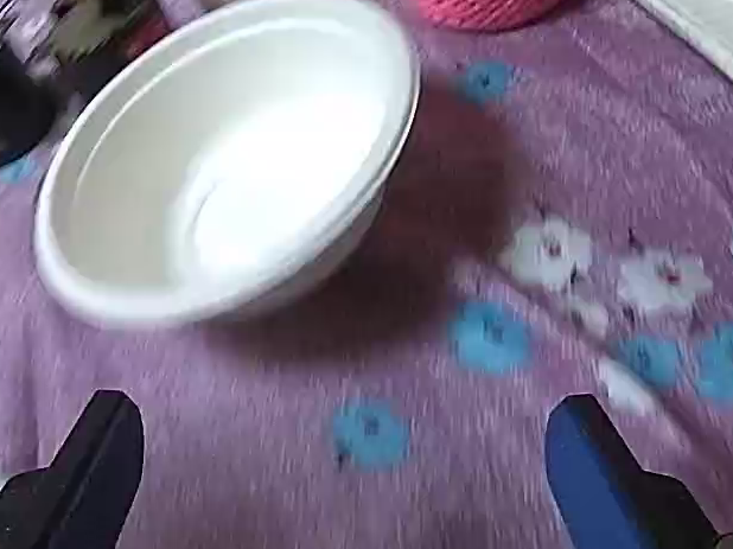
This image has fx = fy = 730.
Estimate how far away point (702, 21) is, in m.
0.247
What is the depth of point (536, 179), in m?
0.236
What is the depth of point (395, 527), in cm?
17.7
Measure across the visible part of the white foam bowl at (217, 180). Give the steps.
True span: about 13.0 cm
Opposite edges: (51, 291), (410, 46)
Apparent span = sqrt((410 - 51)^2 + (291 - 46)^2) = 435 px
